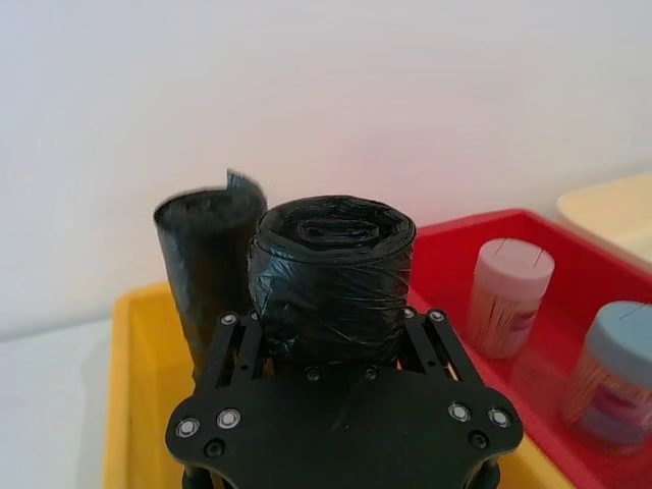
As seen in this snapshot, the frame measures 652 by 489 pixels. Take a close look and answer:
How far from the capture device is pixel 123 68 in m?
0.26

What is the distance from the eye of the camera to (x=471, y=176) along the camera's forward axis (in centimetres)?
43.1

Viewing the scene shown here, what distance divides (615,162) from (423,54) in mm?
351

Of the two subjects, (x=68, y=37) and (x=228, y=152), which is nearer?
(x=68, y=37)

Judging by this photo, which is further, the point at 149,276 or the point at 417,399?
the point at 149,276

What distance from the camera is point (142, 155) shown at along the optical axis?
297 mm

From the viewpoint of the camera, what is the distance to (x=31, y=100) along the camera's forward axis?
9.94 inches

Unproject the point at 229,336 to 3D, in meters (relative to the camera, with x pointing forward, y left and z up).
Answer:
(0.147, 0.035, -0.033)

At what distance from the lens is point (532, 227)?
1.309 feet

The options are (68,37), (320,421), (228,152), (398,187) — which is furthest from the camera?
(398,187)

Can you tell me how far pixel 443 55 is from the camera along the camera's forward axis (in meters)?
0.35

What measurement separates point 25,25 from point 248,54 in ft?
0.43

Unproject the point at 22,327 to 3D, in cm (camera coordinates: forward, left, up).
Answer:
(33.4, 25.4, -6.8)

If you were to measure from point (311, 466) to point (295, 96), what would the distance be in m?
0.28

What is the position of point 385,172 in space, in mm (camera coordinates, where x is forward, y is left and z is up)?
(380, -57, 70)

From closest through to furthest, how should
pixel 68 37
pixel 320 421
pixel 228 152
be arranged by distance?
pixel 320 421 < pixel 68 37 < pixel 228 152

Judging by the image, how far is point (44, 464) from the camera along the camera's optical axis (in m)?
0.23

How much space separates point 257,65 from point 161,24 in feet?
0.22

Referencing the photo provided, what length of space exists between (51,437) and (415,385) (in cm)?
24.7

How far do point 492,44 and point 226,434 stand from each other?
1.283 feet

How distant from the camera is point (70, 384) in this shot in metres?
0.28

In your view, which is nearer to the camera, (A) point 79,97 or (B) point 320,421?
(B) point 320,421

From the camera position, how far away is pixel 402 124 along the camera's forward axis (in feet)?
1.20
